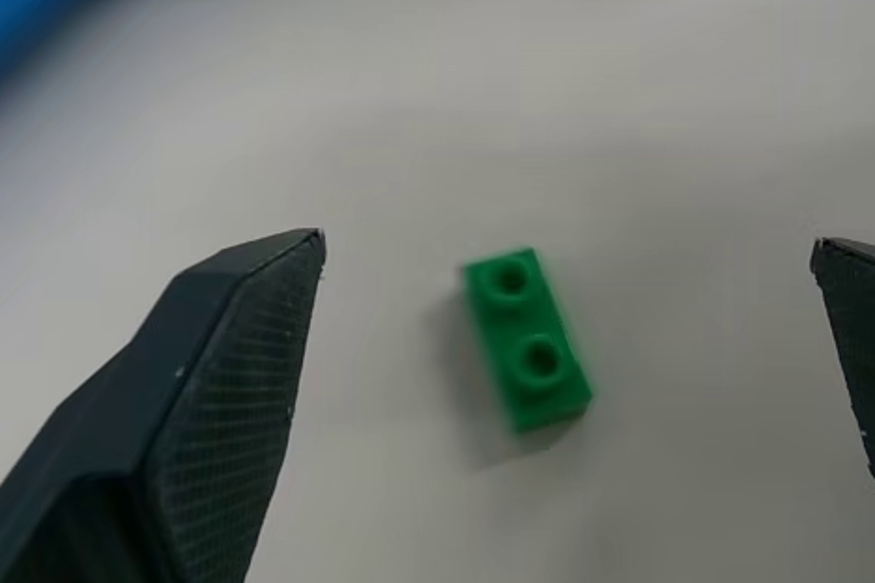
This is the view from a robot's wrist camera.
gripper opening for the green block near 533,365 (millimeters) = 15
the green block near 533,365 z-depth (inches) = 5
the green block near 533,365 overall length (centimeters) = 3
